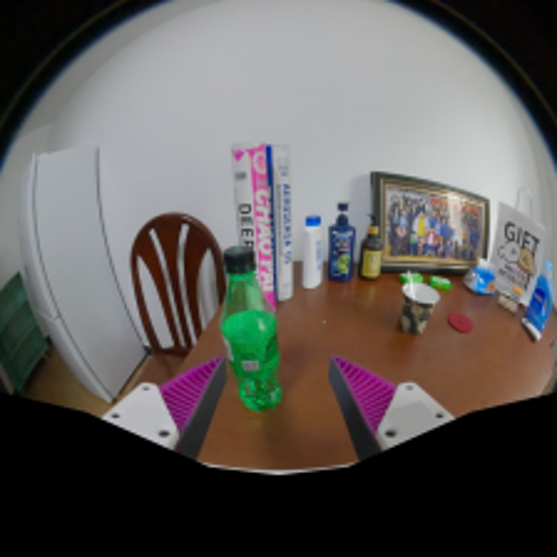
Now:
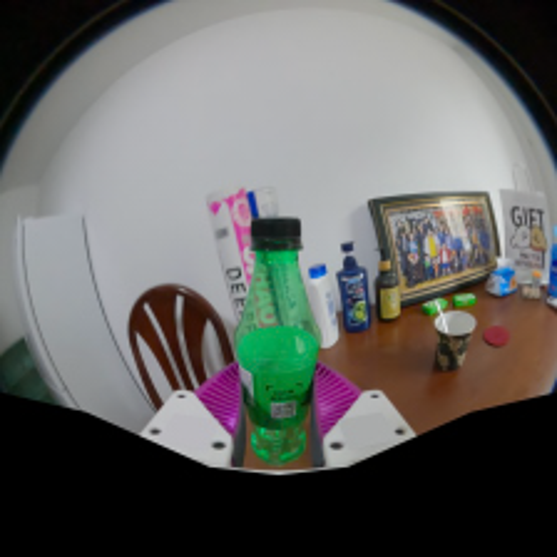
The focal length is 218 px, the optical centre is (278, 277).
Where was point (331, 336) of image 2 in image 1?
[315, 280]
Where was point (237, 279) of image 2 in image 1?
[247, 214]
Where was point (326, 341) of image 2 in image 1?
[310, 283]
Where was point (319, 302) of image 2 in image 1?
[309, 247]
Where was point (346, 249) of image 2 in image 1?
[342, 208]
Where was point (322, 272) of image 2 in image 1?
[316, 222]
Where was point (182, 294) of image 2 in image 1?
[188, 223]
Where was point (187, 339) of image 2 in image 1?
[186, 266]
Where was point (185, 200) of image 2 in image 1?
[203, 140]
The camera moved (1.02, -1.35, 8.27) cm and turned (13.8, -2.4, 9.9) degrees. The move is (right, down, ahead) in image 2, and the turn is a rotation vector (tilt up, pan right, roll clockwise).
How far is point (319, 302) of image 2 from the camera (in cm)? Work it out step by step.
Match in image 1: (309, 247)
Lens distortion: small
Without the rotation = (309, 247) rotated by (-13.8, 2.4, -9.9) degrees = (317, 294)
Shift in y = 294 − 302 = -8 px, too small to triangulate
Depth by eye ≈ 50.7 cm
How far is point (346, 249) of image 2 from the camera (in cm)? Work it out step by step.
Match in image 1: (342, 208)
Lens distortion: small
Without the rotation = (342, 208) rotated by (-13.8, 2.4, -9.9) degrees = (341, 252)
Shift in x = 341 − 346 = -5 px, too small to triangulate
Depth by eye ≈ 53.2 cm
